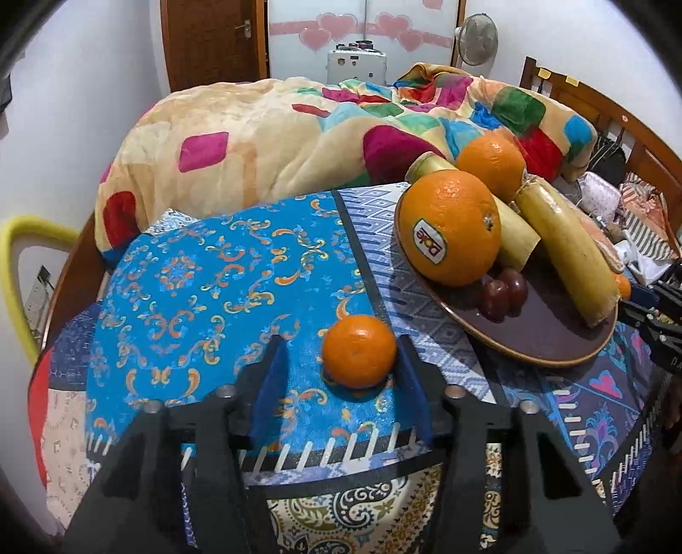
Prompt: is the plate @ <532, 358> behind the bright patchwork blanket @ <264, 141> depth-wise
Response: No

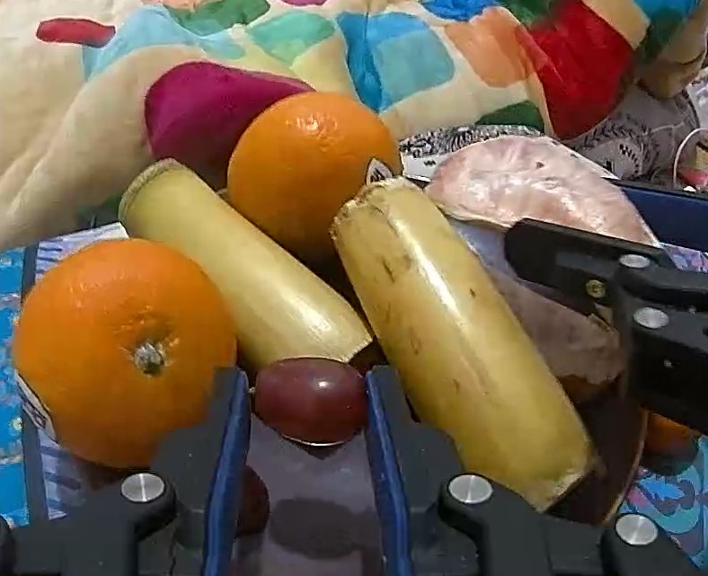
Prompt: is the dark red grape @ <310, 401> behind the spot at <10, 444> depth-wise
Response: No

